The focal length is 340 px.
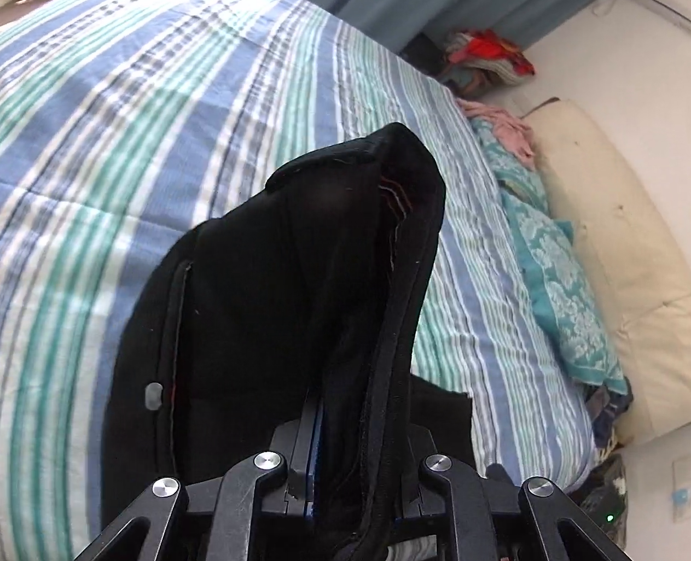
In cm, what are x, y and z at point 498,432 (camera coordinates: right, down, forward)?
(24.3, 23.7, 45.7)

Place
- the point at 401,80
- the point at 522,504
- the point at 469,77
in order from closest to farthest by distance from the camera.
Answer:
the point at 522,504, the point at 401,80, the point at 469,77

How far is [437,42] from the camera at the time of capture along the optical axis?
6.262 feet

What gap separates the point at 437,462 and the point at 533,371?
0.69m

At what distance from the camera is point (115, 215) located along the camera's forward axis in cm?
26.0

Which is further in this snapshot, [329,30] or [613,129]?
[613,129]

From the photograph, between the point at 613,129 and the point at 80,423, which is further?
the point at 613,129

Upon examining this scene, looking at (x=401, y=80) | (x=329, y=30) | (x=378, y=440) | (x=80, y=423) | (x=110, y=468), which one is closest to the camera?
(x=378, y=440)

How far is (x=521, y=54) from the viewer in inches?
69.46

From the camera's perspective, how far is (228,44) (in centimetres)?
53.8

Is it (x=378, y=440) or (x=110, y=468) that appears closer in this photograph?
(x=378, y=440)

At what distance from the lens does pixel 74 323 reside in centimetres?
19.4

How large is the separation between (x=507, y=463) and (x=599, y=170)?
4.330 ft

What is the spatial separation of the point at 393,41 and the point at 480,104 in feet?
2.70

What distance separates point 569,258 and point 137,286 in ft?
3.71

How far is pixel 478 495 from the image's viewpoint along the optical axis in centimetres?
5.9

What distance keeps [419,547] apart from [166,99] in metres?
0.63

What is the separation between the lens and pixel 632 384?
0.81 m

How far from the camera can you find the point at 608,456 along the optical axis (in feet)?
2.54

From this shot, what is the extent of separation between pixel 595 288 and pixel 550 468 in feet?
2.69

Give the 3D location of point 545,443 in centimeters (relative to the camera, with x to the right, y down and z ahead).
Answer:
(40.6, 32.0, 53.6)

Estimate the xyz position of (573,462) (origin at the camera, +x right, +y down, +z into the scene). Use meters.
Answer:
(0.529, 0.407, 0.565)

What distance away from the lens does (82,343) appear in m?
0.19
